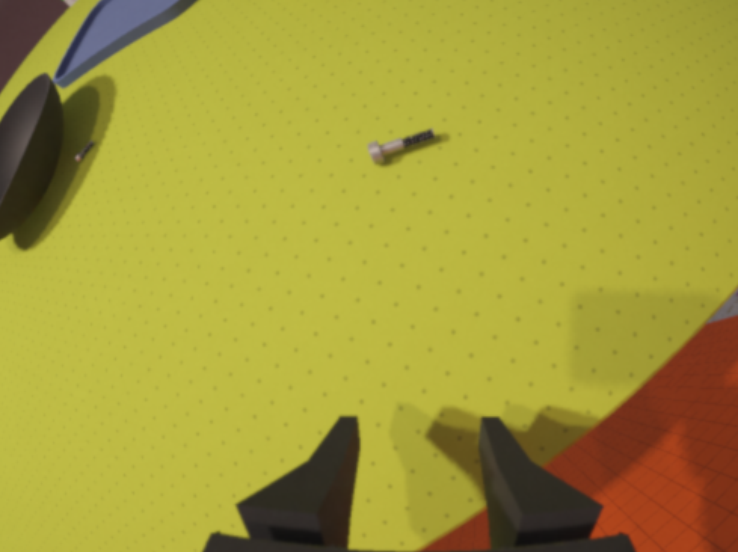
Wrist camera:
- Could you estimate how far the bolt at pixel (396, 145) is from the fingertips of the gripper?
- ~5.0 inches
- Is the bowl at pixel (27, 171) on the left or right of the gripper as seen in the photo?
- left
- What forward advance puts the fingertips level with point (595, 64)?
- ~4.0 inches
- How much should the hand move in the plane at right angles to the fingers to point right at point (595, 64)?
- 3.8 inches to the right, then 6.0 inches up
- How far must I translate sideways so my jaws align with point (30, 423)?
- 12.5 inches to the left
- State the distance between the gripper fingertips and point (687, 160).
- ~7.2 inches
- Looking at this wrist-camera photo, should the end effector go up or down to be pointed right at the bowl at pixel (27, 171)?
- up
